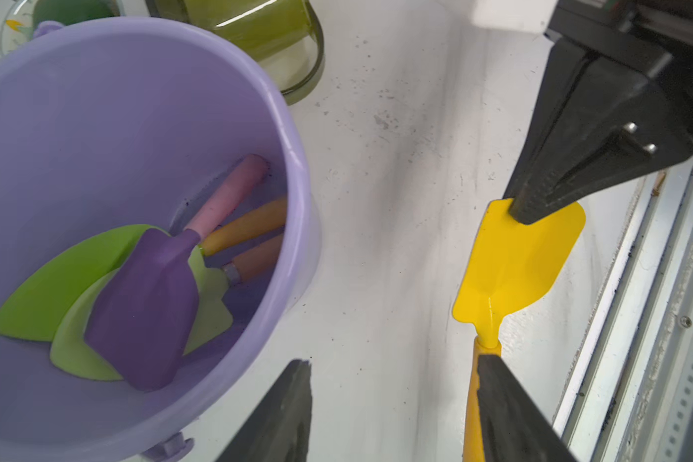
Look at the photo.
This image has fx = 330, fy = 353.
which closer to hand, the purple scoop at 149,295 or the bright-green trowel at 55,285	the purple scoop
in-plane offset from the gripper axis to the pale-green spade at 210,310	left: 13 cm, down: 10 cm
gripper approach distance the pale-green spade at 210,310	12 cm
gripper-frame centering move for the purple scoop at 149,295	left: 15 cm, down: 7 cm
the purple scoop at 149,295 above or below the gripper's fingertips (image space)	above
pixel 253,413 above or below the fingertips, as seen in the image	below
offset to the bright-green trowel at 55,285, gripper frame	left: 20 cm, down: 5 cm, forward: 9 cm
